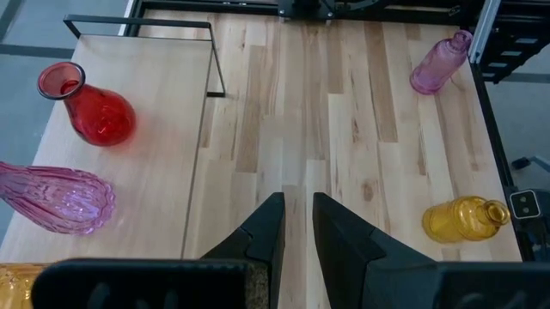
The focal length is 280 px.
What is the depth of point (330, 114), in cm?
54.7
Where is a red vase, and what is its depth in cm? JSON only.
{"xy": [101, 115], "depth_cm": 31.3}
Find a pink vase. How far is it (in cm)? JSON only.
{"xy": [60, 196], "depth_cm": 26.5}
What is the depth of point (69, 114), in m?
0.30
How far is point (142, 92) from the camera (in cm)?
38.0
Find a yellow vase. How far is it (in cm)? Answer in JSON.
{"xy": [468, 218], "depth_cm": 38.2}
